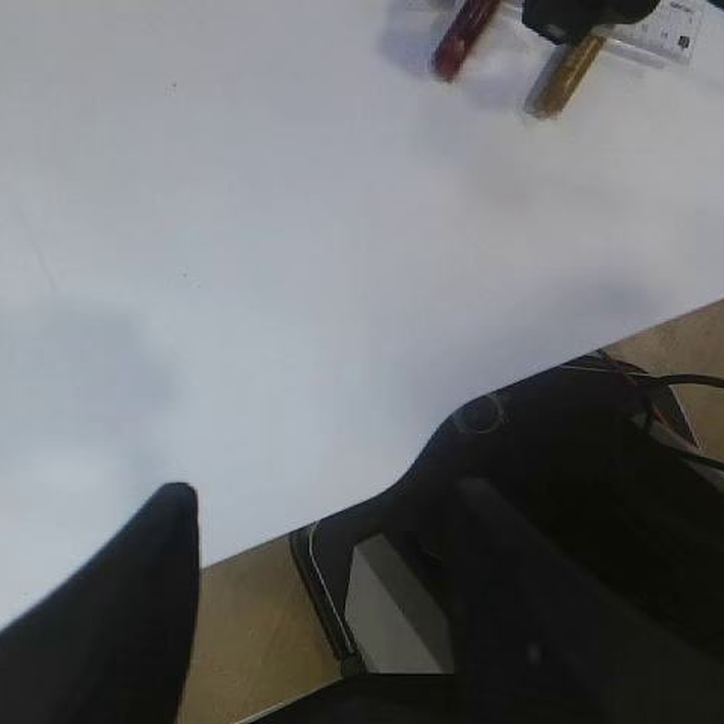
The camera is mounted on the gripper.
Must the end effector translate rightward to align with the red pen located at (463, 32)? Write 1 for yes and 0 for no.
1
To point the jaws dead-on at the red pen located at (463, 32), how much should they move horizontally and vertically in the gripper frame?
right: 6.8 cm, up: 8.1 cm
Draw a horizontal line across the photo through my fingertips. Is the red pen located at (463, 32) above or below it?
above
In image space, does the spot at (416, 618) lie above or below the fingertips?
below
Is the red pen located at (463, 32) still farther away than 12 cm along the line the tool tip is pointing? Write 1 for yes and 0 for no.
1
